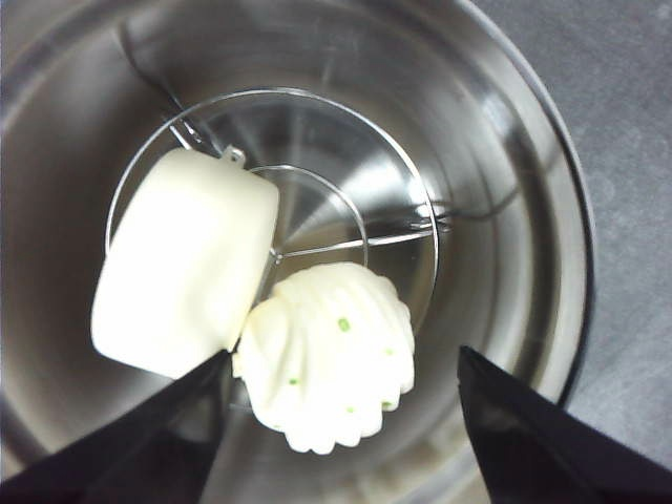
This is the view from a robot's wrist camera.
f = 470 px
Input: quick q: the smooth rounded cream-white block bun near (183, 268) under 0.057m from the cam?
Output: No.
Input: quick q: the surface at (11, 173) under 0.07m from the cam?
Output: No.
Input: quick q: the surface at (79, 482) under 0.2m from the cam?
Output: Yes.
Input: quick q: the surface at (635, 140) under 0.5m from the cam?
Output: Yes.
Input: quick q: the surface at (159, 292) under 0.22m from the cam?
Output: Yes.
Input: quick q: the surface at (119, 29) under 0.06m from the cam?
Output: No.
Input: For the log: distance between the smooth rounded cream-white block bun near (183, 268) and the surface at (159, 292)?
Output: The distance is about 0.008m.
